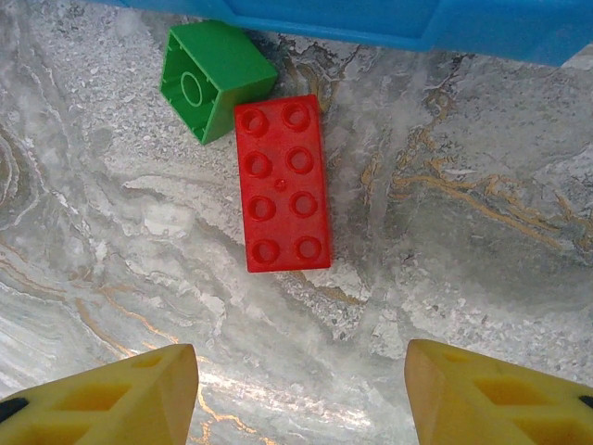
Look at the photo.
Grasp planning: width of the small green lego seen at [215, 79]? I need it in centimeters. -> Around 4.2 cm
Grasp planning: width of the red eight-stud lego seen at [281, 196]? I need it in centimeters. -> Around 3.2 cm
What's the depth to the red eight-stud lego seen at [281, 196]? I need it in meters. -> Around 0.134 m
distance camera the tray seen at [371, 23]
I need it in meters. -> Around 0.112 m
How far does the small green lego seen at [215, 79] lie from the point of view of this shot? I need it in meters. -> Around 0.125 m
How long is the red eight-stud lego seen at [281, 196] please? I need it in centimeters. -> Around 6.3 cm
